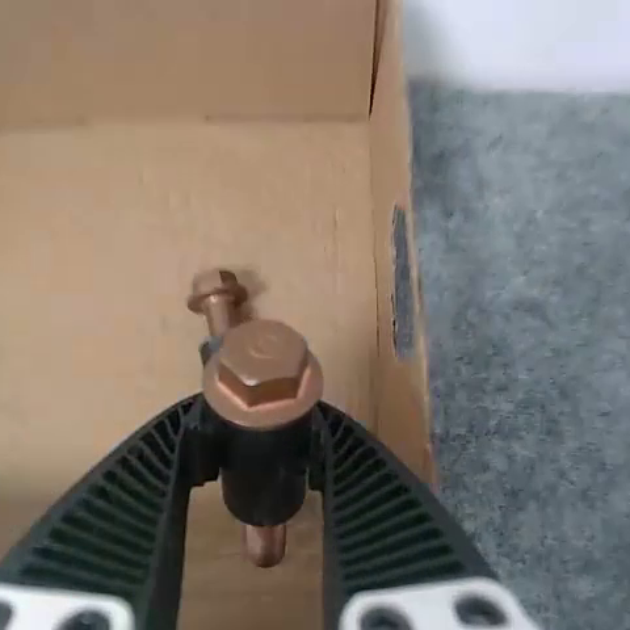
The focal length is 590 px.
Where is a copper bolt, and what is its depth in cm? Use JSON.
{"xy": [219, 294], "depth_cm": 19.6}
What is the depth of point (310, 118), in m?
0.24
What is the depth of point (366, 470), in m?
0.10
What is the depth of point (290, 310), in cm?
20.9
